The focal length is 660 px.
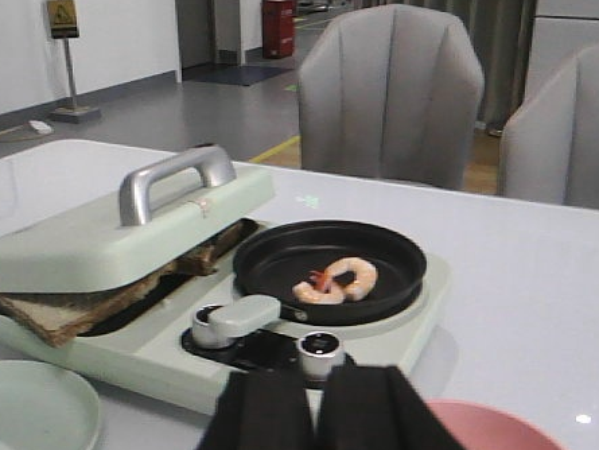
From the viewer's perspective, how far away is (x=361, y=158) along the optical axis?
1.874 m

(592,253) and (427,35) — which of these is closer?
(592,253)

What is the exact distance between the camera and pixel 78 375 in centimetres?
51.0

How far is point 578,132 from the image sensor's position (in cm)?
126.1

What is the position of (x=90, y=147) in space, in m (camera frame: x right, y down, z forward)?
(-0.359, -0.133, 1.146)

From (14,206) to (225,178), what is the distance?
0.442 metres

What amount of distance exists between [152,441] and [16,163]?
0.740m

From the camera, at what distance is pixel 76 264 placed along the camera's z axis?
1.533 ft

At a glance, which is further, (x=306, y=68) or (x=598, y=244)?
(x=306, y=68)

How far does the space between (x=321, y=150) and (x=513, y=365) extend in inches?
51.75

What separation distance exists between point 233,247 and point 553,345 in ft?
0.987

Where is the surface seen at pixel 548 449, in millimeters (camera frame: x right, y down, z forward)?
(154, 138, 410)

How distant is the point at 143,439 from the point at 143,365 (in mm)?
53

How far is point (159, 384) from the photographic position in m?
0.462

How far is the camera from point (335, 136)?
1835 millimetres

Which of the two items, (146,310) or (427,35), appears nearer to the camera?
(146,310)

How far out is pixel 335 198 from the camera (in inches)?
35.88

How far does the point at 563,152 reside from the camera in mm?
1264

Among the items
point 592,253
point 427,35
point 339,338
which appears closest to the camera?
point 339,338

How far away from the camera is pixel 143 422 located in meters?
0.484

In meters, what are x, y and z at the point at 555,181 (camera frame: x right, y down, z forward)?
(0.487, -0.083, 1.271)

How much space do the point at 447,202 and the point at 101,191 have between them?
48.2cm

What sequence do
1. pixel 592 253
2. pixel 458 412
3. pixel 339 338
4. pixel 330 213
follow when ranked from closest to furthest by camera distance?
pixel 458 412 < pixel 339 338 < pixel 592 253 < pixel 330 213
